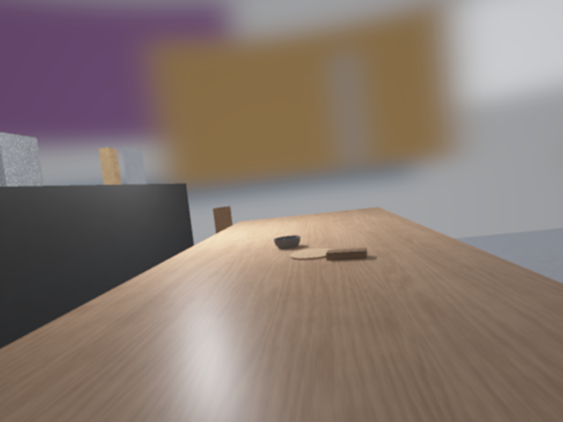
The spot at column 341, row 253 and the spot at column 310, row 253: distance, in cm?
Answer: 8.7 centimeters.
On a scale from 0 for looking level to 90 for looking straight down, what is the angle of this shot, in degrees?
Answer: 4 degrees.
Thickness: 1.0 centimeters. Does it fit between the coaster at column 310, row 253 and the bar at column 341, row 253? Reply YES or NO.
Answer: NO.
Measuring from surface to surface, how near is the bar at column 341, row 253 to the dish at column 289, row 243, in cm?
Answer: 15.0 centimeters.
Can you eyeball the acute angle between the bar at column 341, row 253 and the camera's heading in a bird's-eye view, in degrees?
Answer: 73 degrees.
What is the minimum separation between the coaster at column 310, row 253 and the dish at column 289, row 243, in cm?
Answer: 5.7 centimeters.
